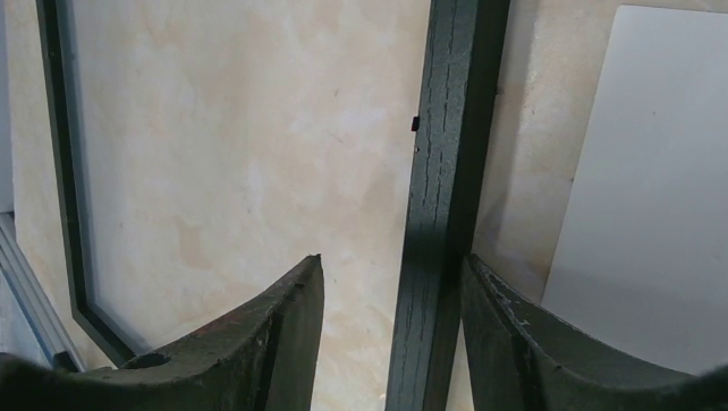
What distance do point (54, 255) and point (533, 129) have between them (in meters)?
0.47

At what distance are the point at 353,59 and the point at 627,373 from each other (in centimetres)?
13.3

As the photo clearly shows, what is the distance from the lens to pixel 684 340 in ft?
0.36

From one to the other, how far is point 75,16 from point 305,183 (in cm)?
24.2

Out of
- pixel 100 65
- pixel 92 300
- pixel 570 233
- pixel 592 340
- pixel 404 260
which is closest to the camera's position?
pixel 592 340

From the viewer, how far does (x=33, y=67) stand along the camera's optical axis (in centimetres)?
41.1

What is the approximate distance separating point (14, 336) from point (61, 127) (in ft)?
1.35

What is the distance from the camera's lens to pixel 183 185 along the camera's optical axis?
0.886 feet

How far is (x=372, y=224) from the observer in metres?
0.17

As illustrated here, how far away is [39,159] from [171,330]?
0.24m

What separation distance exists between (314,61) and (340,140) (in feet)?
0.10

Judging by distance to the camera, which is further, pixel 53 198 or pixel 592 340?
pixel 53 198

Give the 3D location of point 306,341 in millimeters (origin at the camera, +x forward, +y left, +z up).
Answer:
(121, 14, -33)

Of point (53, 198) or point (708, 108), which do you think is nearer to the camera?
point (708, 108)

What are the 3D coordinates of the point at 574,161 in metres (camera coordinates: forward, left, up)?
(0.121, -0.054, 0.011)

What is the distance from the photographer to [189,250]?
10.96 inches

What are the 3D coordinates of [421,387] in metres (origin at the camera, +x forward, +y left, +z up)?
(0.162, -0.019, -0.060)

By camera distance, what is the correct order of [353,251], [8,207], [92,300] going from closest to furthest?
[353,251] < [92,300] < [8,207]

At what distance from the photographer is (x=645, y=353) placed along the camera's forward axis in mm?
117

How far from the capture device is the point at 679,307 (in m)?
0.11

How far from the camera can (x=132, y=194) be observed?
1.049 ft

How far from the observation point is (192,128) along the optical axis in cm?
25.3

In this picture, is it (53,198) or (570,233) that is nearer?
(570,233)
